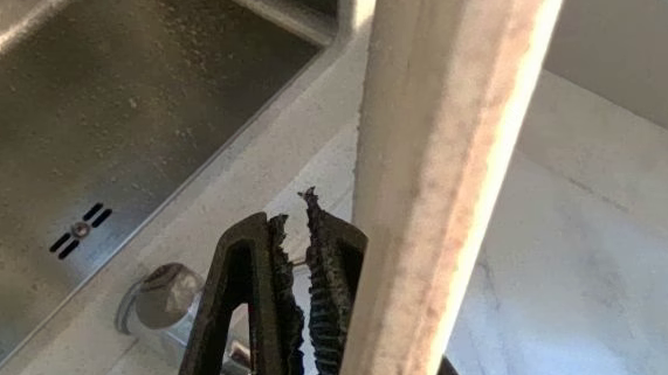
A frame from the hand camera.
depth at pixel (269,30) (mm)	642
camera-to-pixel (130,130) distance (mm)	569
camera depth of pixel (247,143) (mm)	586
pixel (67,23) distance to camera (mm)	612
pixel (495,338) distance to camera (mm)	673
3D dist pixel (130,130) to pixel (269,30) (mm)	151
